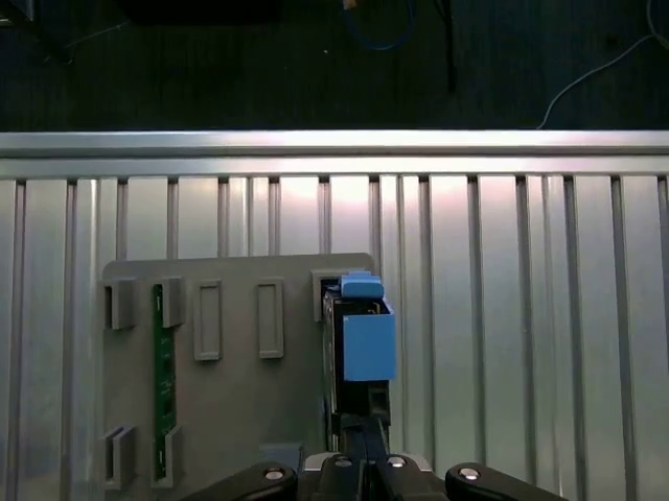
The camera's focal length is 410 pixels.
What's the depth of the green circuit strip at pixel 165,386 in this frame?
[1] 11.6 inches [2] 7.5 inches
1
Depth estimate for the point at 38,252, please.
[1] 12.4 inches [2] 6.8 inches [3] 3.7 inches
1
Range to the disk at pixel 366,343?
[1] 10.2 inches [2] 6.4 inches
2
How far away does the point at 287,138 sit from the point where this was shot?
[1] 8.2 inches [2] 12.8 inches
2
Estimate how far from the lens the point at 73,220 is.
[1] 22.4 inches [2] 7.1 inches [3] 12.6 inches
3
How much more remote from the camera is the point at 386,52 than the point at 511,162?
[1] 17.3 inches [2] 8.8 inches [3] 34.0 inches
3
